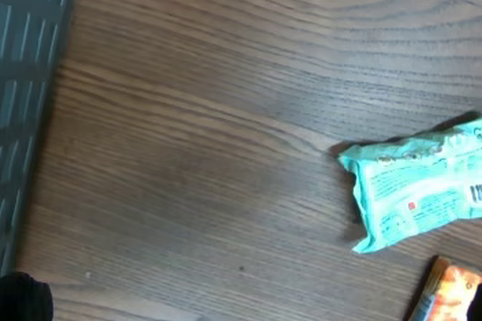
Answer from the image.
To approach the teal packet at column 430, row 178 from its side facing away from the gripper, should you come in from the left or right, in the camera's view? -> right
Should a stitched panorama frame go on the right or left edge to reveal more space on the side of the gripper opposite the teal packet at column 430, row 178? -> left
